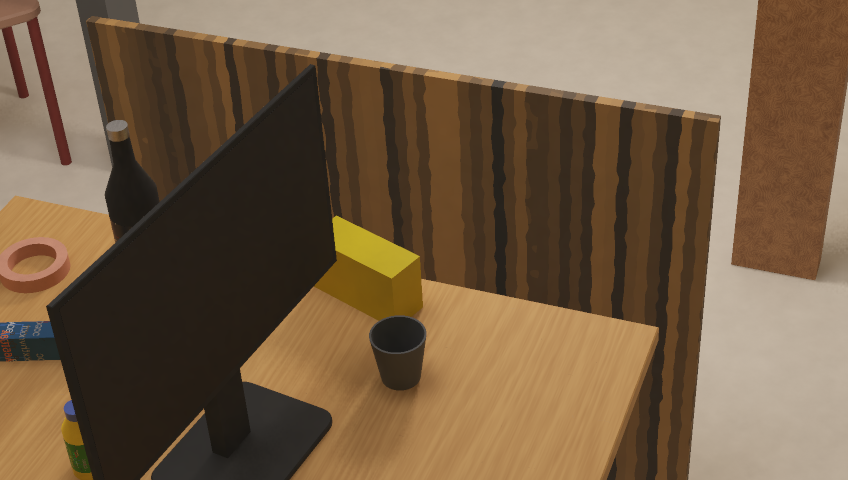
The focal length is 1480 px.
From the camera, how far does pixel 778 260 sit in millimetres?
3345

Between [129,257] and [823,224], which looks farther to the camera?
[823,224]

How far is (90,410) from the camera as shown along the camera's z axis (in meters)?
1.649

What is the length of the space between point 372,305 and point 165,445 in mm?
472

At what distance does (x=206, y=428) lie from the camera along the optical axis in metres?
2.026

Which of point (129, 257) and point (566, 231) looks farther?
point (566, 231)

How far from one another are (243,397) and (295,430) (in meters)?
0.092

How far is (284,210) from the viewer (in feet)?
6.292

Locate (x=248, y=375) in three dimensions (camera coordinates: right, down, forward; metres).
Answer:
(-0.251, 0.194, 2.119)

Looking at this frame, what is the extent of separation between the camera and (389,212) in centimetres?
263.6

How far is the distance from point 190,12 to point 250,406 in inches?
102.50

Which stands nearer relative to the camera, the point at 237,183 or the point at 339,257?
the point at 237,183

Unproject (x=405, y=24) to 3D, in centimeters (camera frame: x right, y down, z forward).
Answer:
(-5.4, -62.9, 433.2)

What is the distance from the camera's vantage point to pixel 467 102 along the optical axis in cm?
242.7

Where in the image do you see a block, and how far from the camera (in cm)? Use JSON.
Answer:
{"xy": [372, 273], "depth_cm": 214.5}

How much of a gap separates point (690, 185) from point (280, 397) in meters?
0.758

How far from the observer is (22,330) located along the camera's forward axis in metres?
2.152

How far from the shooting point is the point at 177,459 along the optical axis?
198.3 centimetres
